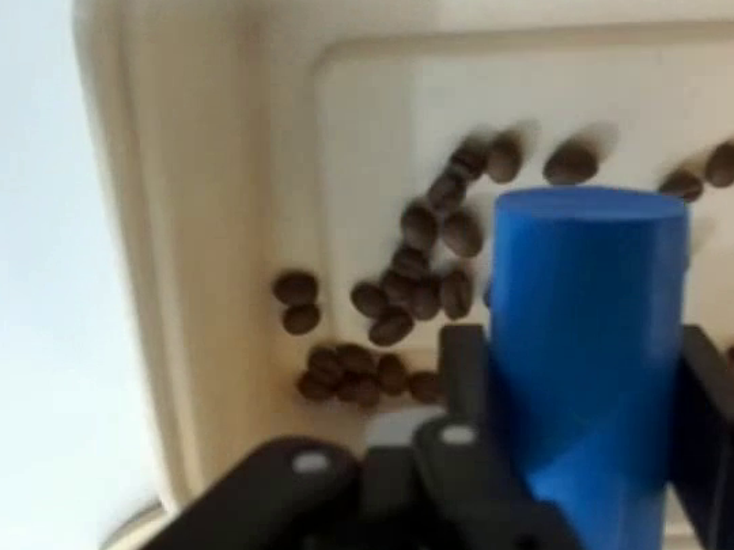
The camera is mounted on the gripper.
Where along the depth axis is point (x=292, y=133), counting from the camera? About 23.2 centimetres
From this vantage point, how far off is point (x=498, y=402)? About 15.0 centimetres
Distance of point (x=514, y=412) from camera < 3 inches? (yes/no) No
